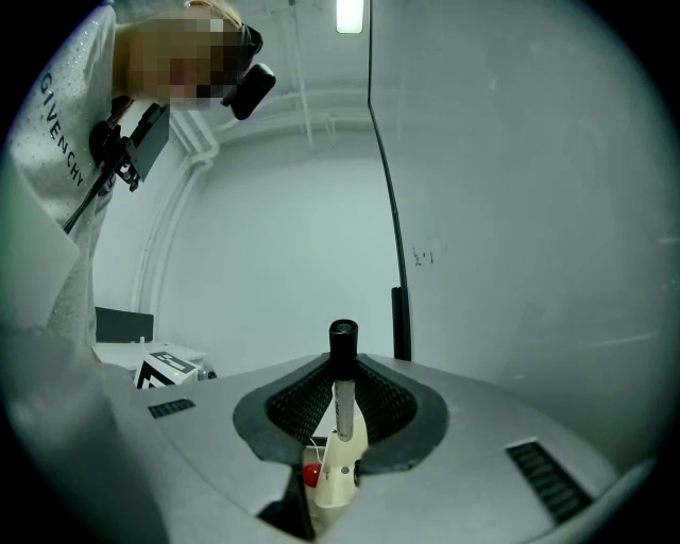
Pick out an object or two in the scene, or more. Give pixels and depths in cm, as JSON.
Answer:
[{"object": "whiteboard marker", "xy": [342, 374], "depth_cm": 9.9}]

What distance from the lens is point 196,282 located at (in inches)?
53.74

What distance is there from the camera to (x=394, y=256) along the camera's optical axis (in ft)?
4.59

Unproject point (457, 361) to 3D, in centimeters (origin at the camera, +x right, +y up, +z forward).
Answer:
(9.0, -7.1, 9.8)

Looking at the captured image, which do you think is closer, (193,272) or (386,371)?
(386,371)

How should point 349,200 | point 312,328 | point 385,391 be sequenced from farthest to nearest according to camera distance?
1. point 349,200
2. point 312,328
3. point 385,391

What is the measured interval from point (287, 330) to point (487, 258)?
1400mm

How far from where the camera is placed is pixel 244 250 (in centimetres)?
143.8

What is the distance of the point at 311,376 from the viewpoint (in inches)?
3.28

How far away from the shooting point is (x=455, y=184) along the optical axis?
0.326 ft

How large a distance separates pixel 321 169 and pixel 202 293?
6.165 feet

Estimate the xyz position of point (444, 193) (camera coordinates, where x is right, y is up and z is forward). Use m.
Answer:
(0.088, 0.065, 0.115)

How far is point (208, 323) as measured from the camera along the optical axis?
4.156 ft

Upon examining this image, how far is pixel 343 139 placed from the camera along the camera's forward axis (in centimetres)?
183.5

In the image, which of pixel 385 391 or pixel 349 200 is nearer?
pixel 385 391

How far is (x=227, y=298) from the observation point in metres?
1.33

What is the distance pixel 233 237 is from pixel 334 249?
1.07 meters

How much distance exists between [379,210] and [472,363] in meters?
1.62
